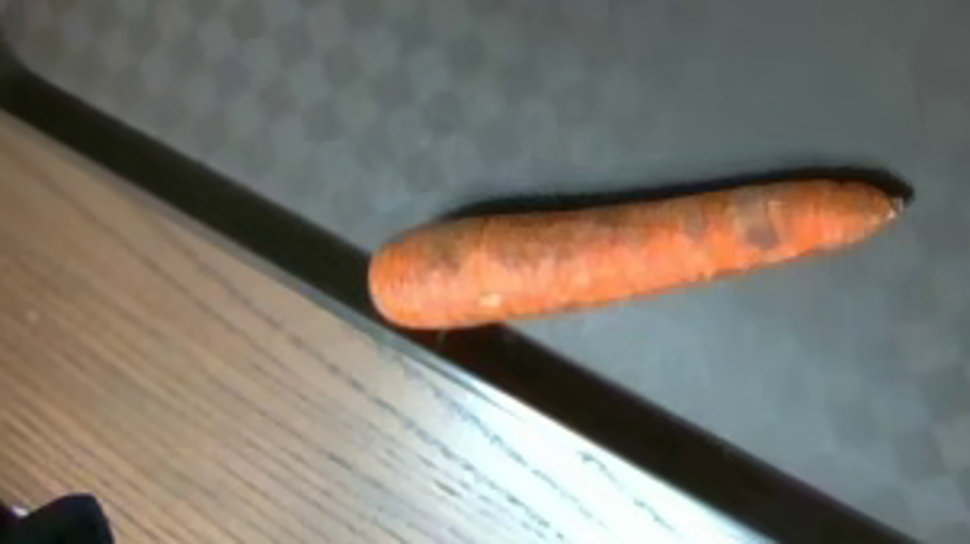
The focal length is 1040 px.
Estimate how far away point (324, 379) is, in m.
0.312
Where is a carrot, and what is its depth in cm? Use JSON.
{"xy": [475, 270], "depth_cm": 25.8}
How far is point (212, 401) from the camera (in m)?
0.327
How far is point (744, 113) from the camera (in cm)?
26.2
